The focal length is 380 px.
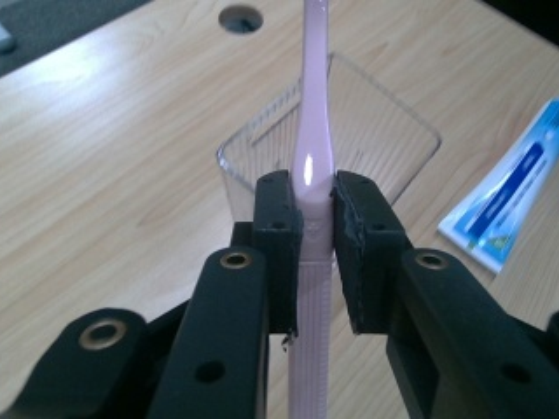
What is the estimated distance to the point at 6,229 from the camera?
0.966 ft

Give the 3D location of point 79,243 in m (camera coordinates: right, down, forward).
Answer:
(-0.154, 0.026, 0.294)

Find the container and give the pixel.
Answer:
(371, 131)

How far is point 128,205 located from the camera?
0.310 metres

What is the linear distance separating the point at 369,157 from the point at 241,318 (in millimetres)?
243

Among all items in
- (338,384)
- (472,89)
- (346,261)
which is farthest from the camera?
(472,89)

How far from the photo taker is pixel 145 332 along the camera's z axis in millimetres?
63

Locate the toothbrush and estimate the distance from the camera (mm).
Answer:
(313, 166), 96 mm

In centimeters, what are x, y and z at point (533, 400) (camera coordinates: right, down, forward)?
(3.2, 2.4, 4.6)

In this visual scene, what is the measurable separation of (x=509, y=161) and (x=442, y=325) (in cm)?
32.5

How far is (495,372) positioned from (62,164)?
350mm

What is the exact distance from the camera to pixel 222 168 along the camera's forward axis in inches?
7.95

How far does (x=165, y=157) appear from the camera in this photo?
1.091 feet

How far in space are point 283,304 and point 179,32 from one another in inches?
15.53

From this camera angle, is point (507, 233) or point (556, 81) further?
point (556, 81)

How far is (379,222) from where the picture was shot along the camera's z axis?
0.081 m

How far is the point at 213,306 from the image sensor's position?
6.3 cm

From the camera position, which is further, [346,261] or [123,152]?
[123,152]

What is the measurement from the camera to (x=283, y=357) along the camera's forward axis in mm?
268
